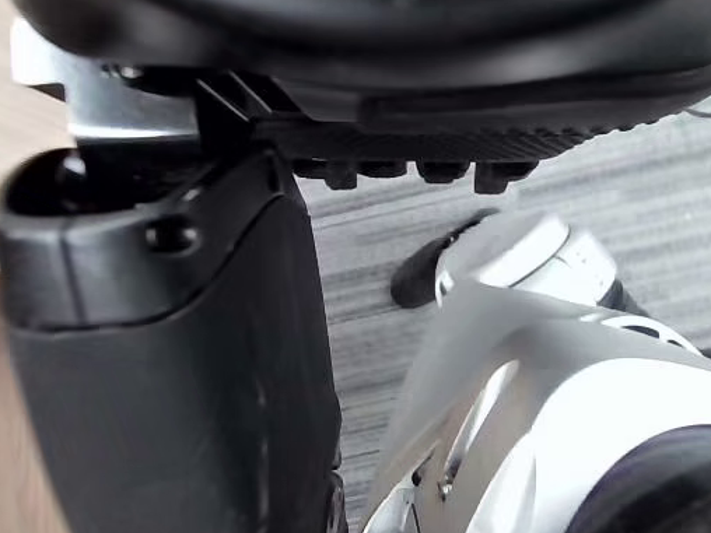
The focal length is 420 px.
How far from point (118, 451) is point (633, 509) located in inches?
3.50

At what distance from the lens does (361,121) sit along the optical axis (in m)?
0.063

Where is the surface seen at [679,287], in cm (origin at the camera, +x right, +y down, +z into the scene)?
(45.0, 2.9, 56.5)

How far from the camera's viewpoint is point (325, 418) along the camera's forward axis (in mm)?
80

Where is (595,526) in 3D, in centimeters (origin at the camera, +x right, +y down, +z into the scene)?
(4.7, 5.1, 8.1)

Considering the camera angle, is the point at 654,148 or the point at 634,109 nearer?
the point at 634,109

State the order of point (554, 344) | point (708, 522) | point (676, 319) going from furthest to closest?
point (676, 319) → point (554, 344) → point (708, 522)

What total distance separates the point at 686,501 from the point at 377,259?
1.829ft

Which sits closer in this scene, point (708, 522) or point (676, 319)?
point (708, 522)

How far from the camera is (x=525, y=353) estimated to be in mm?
115

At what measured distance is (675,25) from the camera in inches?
1.77

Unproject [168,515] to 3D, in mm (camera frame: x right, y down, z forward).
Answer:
(-24, 32, 56)

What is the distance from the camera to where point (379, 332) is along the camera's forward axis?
61.7 cm

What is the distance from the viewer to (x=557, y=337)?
0.113 metres

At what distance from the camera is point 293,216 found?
0.071m

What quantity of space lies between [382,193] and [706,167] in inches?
18.07

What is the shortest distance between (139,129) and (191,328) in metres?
0.026

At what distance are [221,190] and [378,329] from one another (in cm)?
57.4

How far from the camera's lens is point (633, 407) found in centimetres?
8.9

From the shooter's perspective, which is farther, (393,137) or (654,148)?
(654,148)

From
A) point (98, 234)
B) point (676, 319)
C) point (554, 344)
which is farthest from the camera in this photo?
point (676, 319)

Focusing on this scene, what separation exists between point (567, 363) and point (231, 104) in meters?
0.090

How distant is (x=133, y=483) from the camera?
5.4 cm
